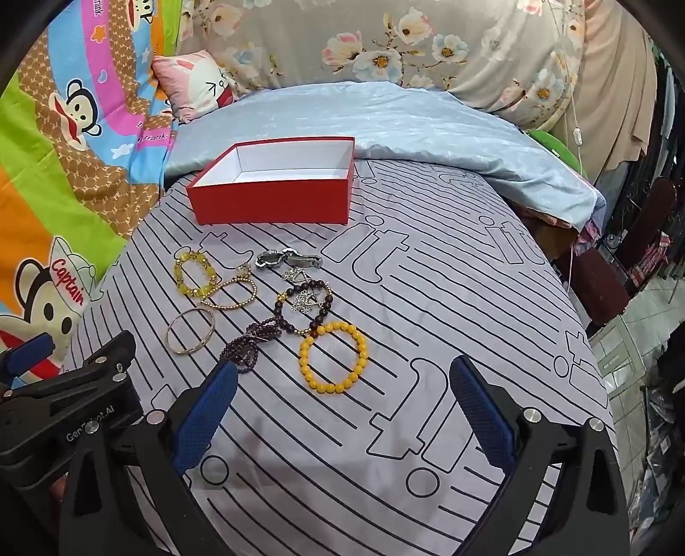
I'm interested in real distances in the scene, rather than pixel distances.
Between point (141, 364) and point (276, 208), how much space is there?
25.0cm

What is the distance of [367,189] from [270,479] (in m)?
0.40

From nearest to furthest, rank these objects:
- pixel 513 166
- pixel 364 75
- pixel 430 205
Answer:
pixel 430 205
pixel 513 166
pixel 364 75

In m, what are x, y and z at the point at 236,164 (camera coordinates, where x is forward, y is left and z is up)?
(0.438, 0.205, 0.235)

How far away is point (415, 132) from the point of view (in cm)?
54.1

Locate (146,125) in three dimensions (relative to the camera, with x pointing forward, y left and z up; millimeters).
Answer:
(518, 597, 490)

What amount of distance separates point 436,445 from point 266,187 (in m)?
0.33

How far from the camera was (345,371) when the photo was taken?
0.710 ft

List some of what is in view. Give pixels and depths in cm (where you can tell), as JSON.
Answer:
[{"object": "open red box", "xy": [274, 200], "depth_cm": 31.9}, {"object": "orange bead bracelet", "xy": [333, 357]}, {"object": "silver watch", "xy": [287, 260], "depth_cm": 29.9}, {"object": "chair", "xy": [620, 265]}, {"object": "yellow crystal bracelet", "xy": [192, 273]}, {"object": "thin gold bangle", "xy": [189, 330]}]

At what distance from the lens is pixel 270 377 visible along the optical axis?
8.30 inches

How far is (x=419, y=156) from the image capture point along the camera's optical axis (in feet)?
1.55

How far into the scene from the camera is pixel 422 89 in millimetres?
944

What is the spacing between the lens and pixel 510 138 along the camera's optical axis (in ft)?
2.23

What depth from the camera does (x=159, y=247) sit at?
31.9cm

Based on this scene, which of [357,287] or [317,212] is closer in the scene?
[357,287]

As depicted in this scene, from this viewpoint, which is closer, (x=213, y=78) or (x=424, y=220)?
(x=424, y=220)

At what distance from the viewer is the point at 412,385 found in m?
0.21

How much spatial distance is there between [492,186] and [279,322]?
1.792ft
